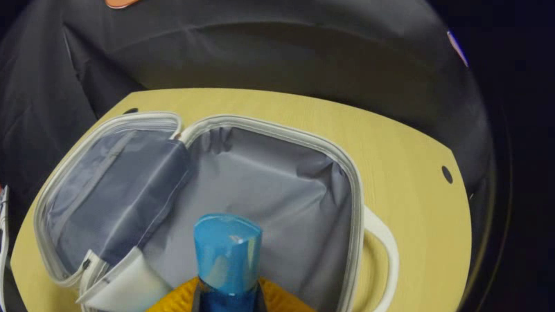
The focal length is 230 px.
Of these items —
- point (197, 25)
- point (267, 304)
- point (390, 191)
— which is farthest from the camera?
point (197, 25)

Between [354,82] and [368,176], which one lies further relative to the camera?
[354,82]

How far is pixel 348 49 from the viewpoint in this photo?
500mm

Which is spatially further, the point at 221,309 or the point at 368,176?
the point at 368,176

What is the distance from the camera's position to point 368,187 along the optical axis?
34.2 cm

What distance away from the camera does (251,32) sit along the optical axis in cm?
49.2

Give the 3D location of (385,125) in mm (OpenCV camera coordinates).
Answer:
(255, -90, 490)

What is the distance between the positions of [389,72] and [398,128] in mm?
178

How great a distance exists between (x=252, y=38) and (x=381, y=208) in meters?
0.503

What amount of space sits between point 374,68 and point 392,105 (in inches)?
5.20

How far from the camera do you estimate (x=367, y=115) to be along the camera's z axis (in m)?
0.517

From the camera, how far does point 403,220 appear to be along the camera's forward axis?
297mm

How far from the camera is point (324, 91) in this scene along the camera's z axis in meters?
0.599

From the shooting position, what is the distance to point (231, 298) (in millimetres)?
95

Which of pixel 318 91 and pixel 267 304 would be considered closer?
pixel 267 304

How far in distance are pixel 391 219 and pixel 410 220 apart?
0.124 feet

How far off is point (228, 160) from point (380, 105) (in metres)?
0.483

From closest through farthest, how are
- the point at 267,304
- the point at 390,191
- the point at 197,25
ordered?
the point at 267,304
the point at 390,191
the point at 197,25

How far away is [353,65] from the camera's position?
529mm

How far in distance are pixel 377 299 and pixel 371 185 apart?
0.196 m

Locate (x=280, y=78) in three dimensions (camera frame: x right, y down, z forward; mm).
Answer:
(19, -239, 590)

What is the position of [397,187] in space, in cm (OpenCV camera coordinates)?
(20.6, 4.8, 34.6)

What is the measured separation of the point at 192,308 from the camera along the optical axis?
82 mm
